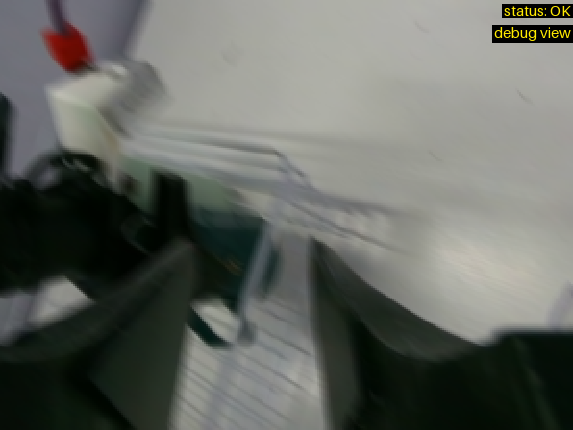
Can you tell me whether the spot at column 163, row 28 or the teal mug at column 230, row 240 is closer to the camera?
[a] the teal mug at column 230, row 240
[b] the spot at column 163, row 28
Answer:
a
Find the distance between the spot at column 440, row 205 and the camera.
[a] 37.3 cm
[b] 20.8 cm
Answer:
a
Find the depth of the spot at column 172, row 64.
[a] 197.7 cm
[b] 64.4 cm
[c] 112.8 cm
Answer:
b
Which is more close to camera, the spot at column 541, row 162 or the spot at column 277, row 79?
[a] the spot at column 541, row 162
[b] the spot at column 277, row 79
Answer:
a
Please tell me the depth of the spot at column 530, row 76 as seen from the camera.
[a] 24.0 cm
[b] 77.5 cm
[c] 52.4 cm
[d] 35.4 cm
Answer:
d
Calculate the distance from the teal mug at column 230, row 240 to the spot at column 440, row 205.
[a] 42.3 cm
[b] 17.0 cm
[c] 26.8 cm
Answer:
b
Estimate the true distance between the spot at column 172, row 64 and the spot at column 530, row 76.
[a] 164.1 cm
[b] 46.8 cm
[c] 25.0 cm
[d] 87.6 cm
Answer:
b
